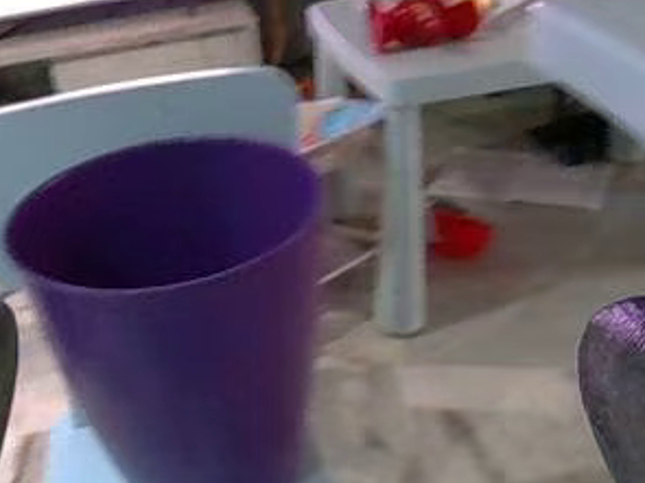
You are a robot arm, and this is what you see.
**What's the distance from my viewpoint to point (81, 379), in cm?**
That's 72.5 centimeters.

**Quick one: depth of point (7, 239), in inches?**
Depth: 28.6 inches.

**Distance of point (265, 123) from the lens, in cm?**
It's about 89.1 centimeters away.

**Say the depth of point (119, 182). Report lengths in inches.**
Its depth is about 32.9 inches.

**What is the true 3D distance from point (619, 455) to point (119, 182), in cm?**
I'd say 77.3 centimeters.

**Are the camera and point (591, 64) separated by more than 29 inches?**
No

